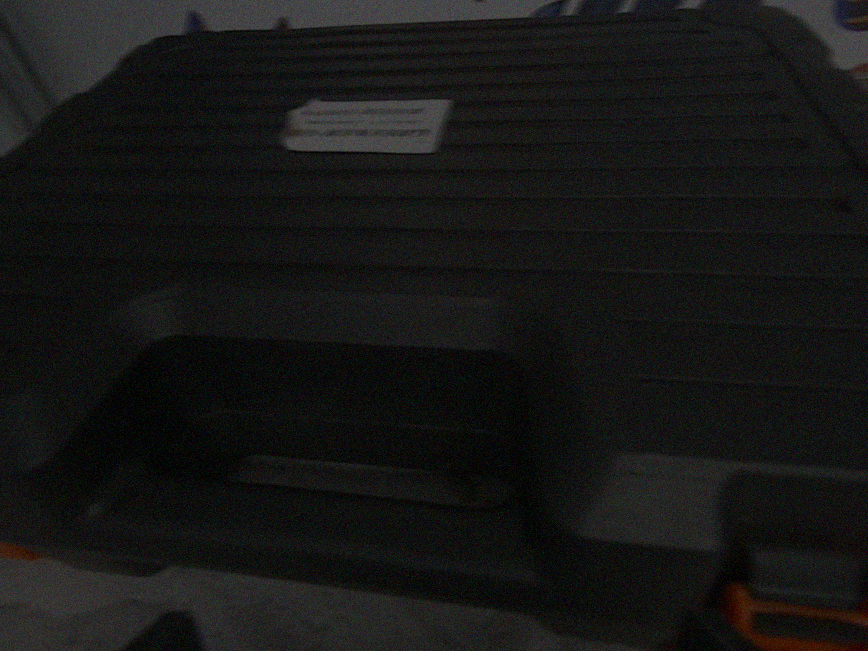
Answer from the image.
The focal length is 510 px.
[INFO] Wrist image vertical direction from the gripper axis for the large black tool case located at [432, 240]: up
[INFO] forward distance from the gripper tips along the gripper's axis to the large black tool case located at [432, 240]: 81 mm
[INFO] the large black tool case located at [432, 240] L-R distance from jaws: 2 mm to the left
